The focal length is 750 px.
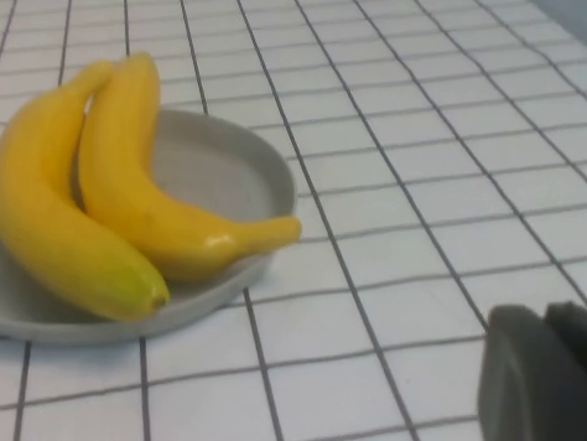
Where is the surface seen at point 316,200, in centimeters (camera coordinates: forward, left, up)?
(40.5, -1.2, 1.1)

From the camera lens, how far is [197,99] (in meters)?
0.501

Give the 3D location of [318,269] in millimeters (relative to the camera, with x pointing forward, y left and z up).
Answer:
(358, -12, -23)

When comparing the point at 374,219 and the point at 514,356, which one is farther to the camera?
the point at 374,219

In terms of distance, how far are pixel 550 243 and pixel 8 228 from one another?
0.837 feet

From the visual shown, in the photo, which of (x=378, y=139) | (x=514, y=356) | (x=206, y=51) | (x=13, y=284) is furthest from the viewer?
(x=206, y=51)

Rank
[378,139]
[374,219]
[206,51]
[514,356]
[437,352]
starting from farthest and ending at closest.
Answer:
1. [206,51]
2. [378,139]
3. [374,219]
4. [437,352]
5. [514,356]

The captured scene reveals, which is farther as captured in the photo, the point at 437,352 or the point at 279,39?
the point at 279,39

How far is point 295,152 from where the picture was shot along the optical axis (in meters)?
0.444

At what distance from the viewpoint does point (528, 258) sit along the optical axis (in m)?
0.366

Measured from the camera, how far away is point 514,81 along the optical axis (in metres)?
0.516

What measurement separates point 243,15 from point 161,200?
324 millimetres

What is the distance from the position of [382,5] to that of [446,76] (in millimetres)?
136

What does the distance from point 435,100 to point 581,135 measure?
9.1cm

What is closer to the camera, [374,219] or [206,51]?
[374,219]

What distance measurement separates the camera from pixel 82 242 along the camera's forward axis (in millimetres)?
307

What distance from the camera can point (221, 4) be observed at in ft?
2.097

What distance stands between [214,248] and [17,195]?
0.314ft

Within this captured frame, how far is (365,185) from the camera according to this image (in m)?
0.415

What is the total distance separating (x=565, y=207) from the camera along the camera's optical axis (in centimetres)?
39.8

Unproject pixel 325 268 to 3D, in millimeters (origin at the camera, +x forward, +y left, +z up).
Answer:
(359, -15, -23)

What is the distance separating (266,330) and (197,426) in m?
0.057

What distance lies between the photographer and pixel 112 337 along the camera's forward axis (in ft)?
1.019
